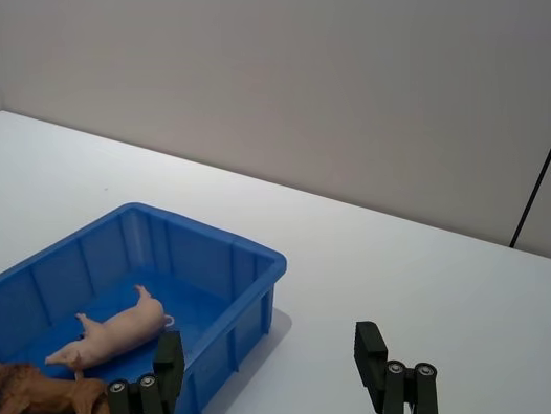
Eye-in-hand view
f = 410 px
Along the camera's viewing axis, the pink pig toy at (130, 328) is 326 mm out.
